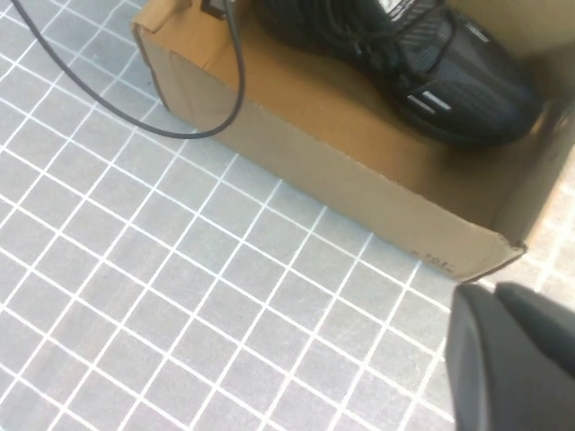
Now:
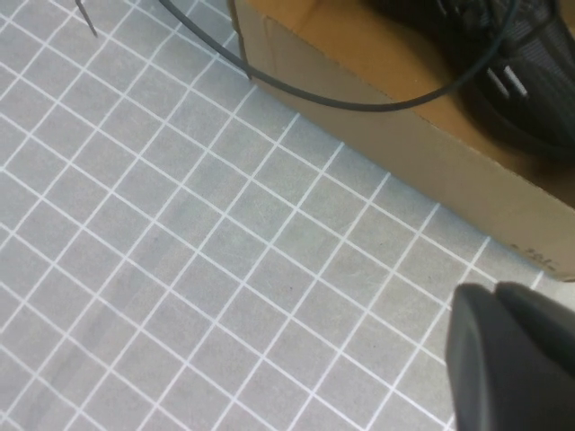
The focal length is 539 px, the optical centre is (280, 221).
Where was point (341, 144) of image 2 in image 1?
[280, 180]
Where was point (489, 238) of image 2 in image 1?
[420, 261]
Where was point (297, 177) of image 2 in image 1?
[241, 211]
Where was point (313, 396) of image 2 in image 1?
[266, 422]
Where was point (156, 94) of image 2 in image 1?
[102, 136]
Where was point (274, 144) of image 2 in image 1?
[218, 179]
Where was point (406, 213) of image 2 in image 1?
[345, 240]
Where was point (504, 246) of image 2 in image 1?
[434, 268]
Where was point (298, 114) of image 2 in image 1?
[238, 152]
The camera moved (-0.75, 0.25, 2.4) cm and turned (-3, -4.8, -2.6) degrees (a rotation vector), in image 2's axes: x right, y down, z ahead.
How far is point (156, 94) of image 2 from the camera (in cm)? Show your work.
In image 1: (102, 136)
Lens distortion: small
Without the rotation = (102, 136) rotated by (3, 4.8, 2.6) degrees = (154, 102)
Shift in y = 102 − 94 = 8 px, too small to triangulate
Depth ≈ 49.6 cm
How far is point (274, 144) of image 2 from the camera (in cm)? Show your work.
In image 1: (218, 179)
Lens distortion: small
Without the rotation = (218, 179) rotated by (3, 4.8, 2.6) degrees = (266, 149)
Shift in x = 266 − 274 = -8 px, too small to triangulate
Depth ≈ 47.7 cm
